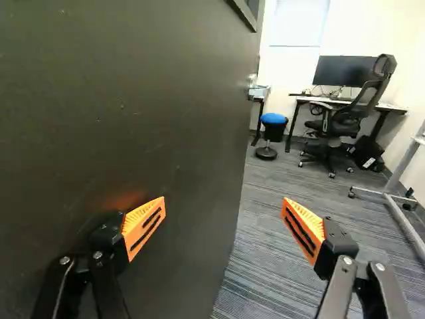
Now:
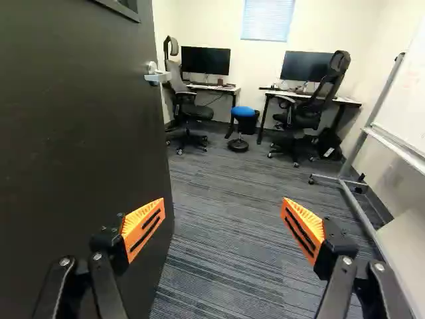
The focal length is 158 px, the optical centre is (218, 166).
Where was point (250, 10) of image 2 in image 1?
[281, 17]
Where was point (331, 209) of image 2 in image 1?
[377, 227]
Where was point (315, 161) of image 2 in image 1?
[353, 172]
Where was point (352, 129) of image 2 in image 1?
[396, 138]
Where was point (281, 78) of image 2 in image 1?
[314, 83]
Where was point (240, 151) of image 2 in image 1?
[268, 159]
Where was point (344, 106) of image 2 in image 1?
[388, 113]
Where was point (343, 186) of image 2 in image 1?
[390, 202]
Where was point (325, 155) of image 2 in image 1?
[364, 165]
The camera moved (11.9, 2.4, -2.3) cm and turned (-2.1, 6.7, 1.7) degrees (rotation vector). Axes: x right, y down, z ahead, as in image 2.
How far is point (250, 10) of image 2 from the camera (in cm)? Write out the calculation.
In image 1: (281, 17)
Lens distortion: small
Without the rotation = (281, 17) rotated by (2.1, -6.7, -1.7) degrees = (258, 10)
Parallax in x = 258 - 250 = 8 px, too small to triangulate
Estimated depth ~ 228.7 cm
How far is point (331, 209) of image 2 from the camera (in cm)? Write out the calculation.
In image 1: (377, 227)
Lens distortion: too large to triangulate
Estimated depth ~ 145.2 cm
